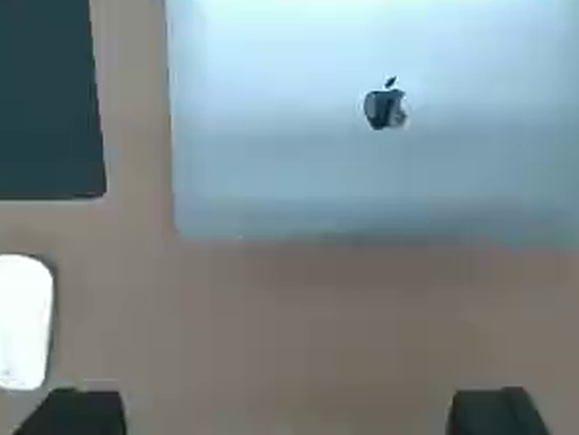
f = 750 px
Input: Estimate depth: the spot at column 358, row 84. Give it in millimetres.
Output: 526 mm
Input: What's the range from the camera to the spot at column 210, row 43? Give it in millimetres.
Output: 528 mm
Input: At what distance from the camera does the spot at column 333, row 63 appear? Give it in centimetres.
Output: 52.3 cm
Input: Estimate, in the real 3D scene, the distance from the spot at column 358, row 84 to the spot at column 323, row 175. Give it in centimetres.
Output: 7.1 cm
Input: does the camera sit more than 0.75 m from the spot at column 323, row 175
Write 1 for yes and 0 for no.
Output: 0
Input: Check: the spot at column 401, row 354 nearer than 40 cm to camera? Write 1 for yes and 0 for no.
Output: 0
